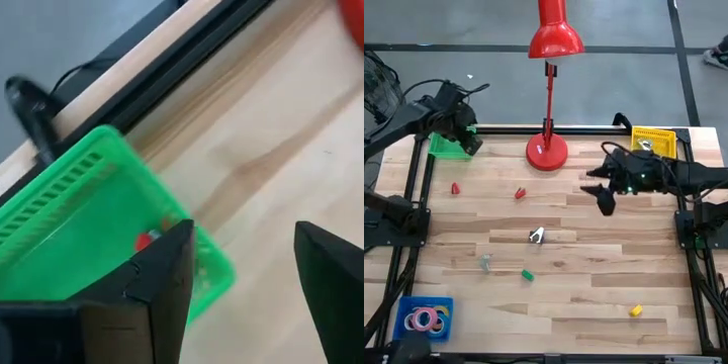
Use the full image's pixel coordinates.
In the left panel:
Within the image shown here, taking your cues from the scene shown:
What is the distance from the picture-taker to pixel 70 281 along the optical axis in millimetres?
234

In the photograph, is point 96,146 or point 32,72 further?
point 32,72

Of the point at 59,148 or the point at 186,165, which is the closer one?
the point at 59,148

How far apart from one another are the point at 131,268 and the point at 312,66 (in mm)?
223

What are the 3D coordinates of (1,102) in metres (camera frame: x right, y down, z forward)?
(-0.575, -0.255, 1.113)

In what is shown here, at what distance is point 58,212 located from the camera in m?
0.224

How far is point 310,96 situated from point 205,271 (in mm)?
148

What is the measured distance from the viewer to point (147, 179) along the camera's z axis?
7.27 inches

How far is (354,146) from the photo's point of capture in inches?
9.01

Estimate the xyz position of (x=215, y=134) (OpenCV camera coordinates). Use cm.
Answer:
(2.5, -3.4, 23.8)

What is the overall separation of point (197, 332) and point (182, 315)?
6.13 inches

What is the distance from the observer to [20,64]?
1.115 metres

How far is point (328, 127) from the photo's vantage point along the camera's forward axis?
232mm

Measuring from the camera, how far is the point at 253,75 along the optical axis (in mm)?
240

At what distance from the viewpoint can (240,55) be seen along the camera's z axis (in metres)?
0.242

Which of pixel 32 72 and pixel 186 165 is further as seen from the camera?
pixel 32 72

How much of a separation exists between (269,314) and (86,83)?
223mm
